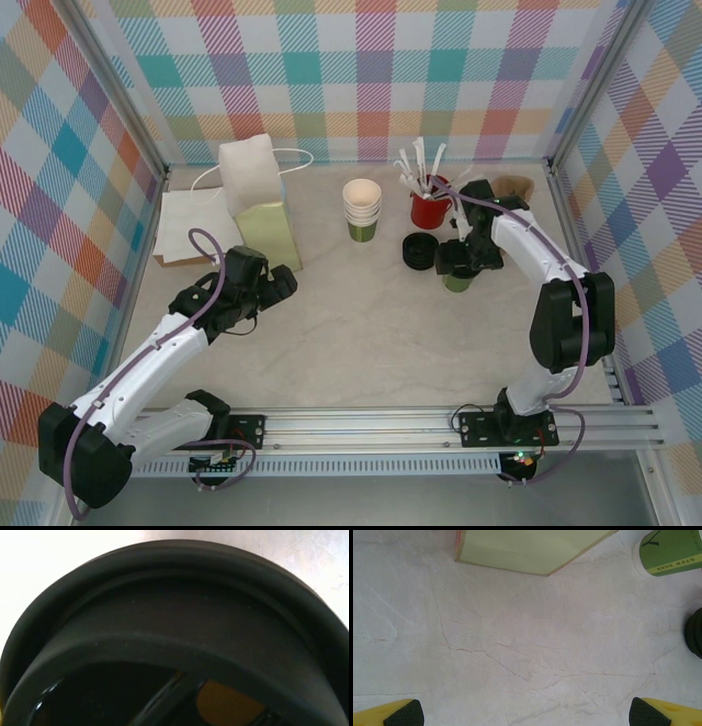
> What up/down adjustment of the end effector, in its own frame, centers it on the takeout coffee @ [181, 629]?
Nudge it 47 millimetres up.
